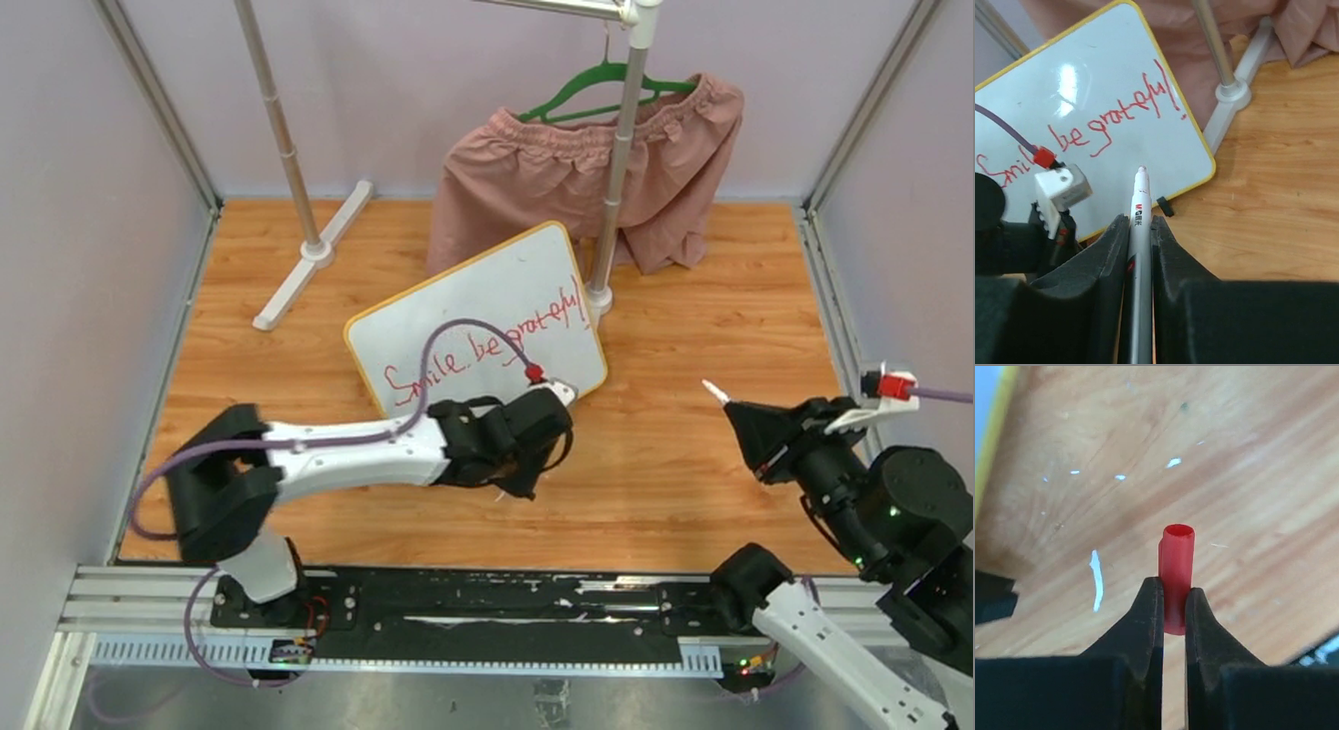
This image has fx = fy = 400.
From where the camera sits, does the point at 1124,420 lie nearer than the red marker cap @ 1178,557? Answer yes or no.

No

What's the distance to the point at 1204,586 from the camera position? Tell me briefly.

Looking through the camera, the point at 1204,586 is about 21.1cm away.

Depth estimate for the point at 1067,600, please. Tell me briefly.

From the viewpoint of this photo, the point at 1067,600 is 20.7cm away.

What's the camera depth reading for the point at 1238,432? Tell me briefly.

In camera coordinates, the point at 1238,432 has a depth of 18.6cm.

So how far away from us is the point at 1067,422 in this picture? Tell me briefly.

Along the camera's viewing axis, the point at 1067,422 is 17.8cm out.

